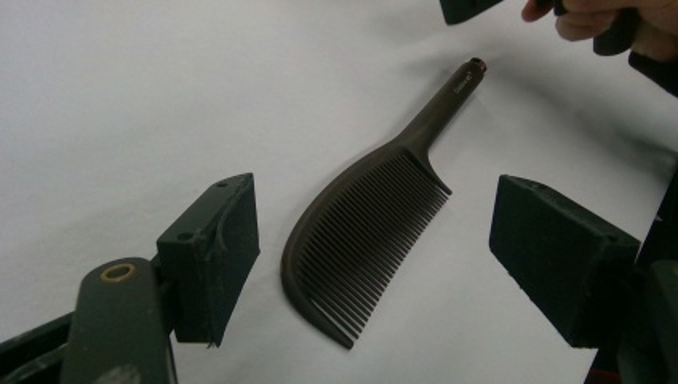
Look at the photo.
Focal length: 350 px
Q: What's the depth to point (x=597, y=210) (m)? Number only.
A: 0.245
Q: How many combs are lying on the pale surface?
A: There is one comb on the surface.
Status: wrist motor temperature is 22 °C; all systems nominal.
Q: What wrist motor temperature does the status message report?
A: 22 °C
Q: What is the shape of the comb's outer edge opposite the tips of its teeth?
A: A curved arc
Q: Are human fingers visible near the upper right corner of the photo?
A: Yes, human fingers are visible there.
